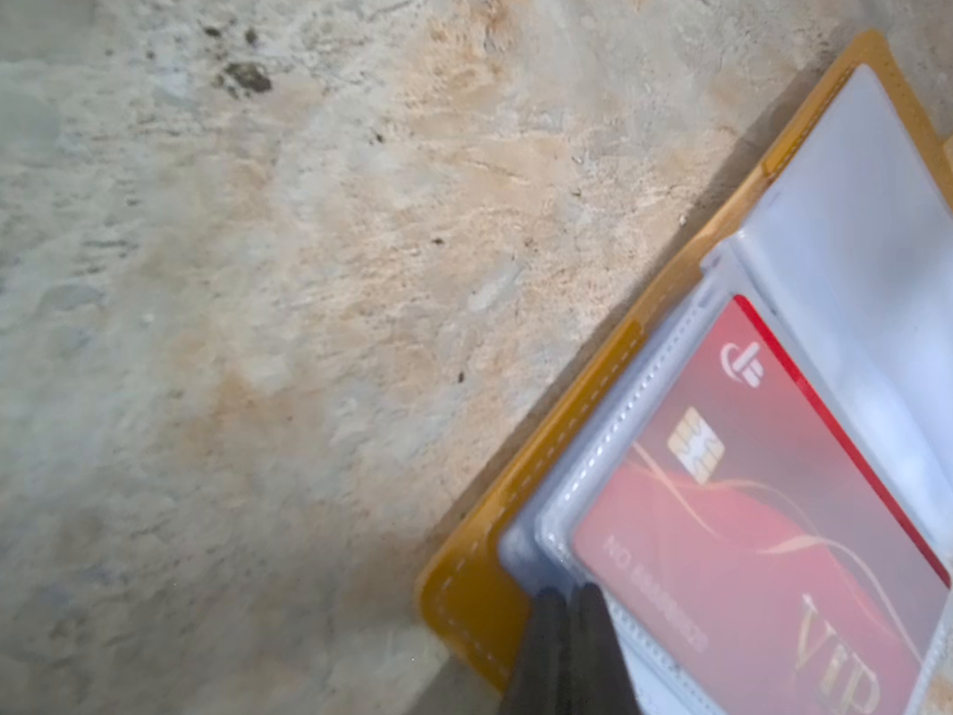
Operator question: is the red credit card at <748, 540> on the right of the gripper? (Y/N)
Y
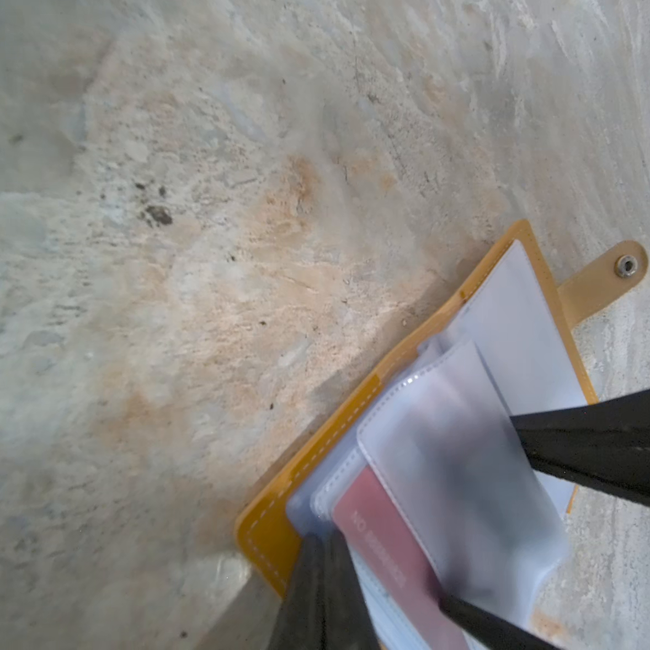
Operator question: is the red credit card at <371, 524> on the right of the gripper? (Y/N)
Y
